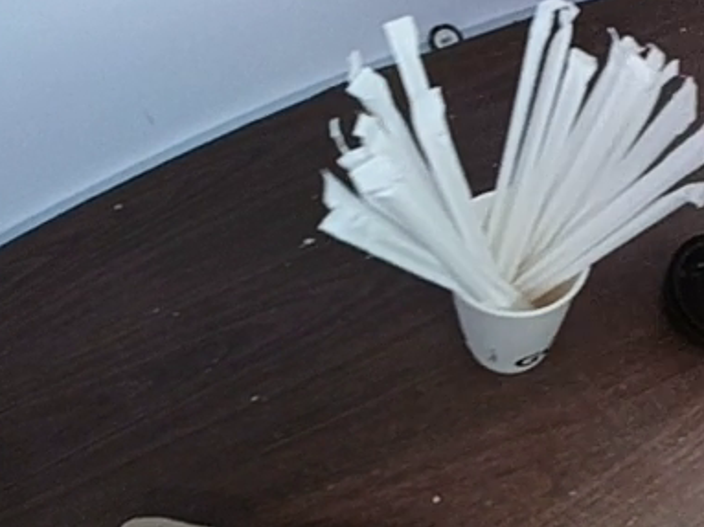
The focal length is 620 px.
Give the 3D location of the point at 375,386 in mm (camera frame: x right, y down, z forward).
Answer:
(17, 88, 434)

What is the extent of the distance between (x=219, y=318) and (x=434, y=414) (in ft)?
0.63

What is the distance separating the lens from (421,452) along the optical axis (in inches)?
15.76

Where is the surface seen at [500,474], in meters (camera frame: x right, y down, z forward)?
(0.098, 0.138, 0.382)

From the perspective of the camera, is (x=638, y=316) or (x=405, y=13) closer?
(x=638, y=316)

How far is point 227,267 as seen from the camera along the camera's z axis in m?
0.52

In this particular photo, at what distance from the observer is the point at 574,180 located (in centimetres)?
31.9

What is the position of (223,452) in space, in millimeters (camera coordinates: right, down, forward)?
(-93, 137, 427)

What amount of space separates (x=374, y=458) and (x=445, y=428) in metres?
0.05

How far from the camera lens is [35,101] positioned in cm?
53.8

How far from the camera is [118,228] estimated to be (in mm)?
574

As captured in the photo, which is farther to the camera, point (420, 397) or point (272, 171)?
point (272, 171)

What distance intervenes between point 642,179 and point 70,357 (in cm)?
46.5

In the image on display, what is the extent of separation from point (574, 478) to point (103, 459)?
1.140ft

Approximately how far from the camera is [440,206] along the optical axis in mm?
311

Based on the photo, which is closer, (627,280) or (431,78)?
(627,280)

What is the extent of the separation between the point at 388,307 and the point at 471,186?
5.26 inches

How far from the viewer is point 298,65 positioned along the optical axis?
62.9 cm

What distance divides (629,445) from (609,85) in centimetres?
23.8

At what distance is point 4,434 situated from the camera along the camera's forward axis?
469 mm

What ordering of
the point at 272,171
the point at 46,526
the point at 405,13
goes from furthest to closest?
the point at 405,13 > the point at 272,171 > the point at 46,526

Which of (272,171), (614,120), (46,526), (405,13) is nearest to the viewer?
(614,120)

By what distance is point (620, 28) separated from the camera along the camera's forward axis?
609 mm
